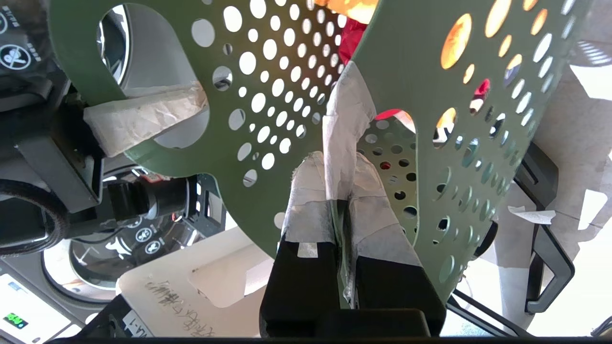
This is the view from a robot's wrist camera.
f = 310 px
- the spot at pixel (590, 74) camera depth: 49.5 cm
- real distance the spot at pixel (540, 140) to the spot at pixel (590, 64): 15.0 cm
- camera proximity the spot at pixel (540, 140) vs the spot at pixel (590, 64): the spot at pixel (590, 64)
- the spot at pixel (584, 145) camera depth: 55.0 cm
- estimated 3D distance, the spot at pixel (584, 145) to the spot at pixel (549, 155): 5.4 cm
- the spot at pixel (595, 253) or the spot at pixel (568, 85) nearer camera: the spot at pixel (568, 85)
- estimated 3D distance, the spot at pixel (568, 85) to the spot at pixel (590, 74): 3.0 cm
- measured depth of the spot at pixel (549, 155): 59.5 cm
